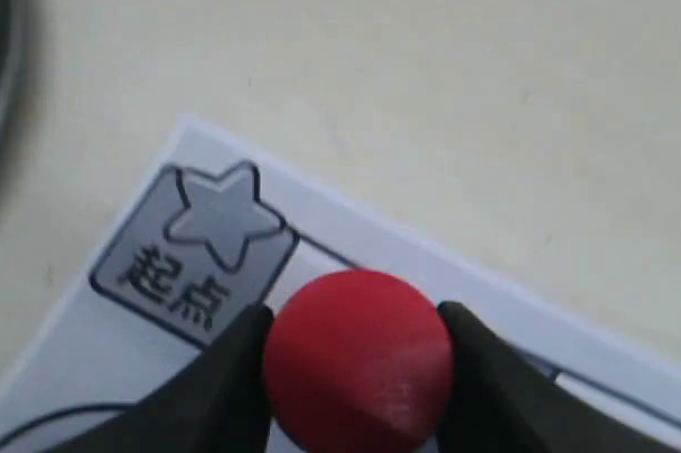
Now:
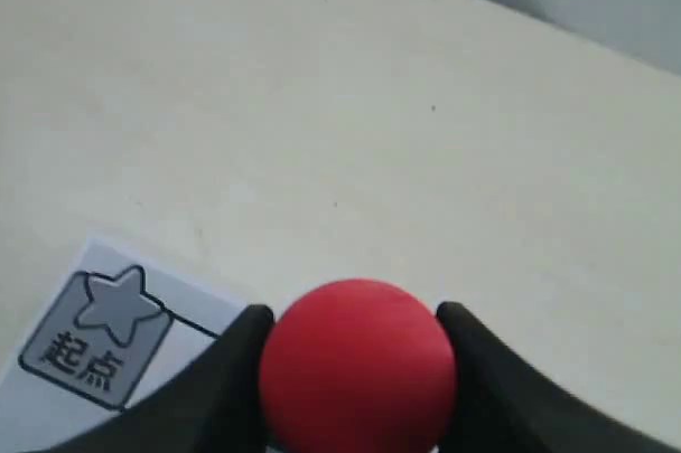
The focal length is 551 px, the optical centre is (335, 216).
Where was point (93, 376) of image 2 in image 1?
[190, 308]
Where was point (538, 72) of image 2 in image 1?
out of view
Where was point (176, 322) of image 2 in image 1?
[302, 244]
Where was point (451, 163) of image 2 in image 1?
out of view
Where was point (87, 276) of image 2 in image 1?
[181, 174]
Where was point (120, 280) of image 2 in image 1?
[226, 181]
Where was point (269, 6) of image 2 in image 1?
out of view
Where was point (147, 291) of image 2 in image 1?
[262, 199]
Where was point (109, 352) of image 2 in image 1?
[211, 278]
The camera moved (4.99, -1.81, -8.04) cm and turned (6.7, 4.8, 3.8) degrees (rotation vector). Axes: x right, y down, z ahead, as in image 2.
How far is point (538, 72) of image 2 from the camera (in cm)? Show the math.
Same point in image 1: out of view, so can't triangulate
Depth by eye ≈ 33.2 cm
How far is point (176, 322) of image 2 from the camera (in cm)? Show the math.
Same point in image 1: (302, 244)
Lens distortion: small
Corrected for the turn = (302, 244) rotated by (-6.7, -4.8, -3.8) degrees = (259, 314)
Parallax in x = 259 - 176 = 83 px
Pixels from centre = 259 - 335 = -76 px
Depth = (focal length · move right - pixels from centre · move ahead) / parallax = (551 · 4.99 - (-76) · (-8.04)) / 83 = (2749.49 - 611.04) / 83 = 2138.45 / 83 = 25.8 cm
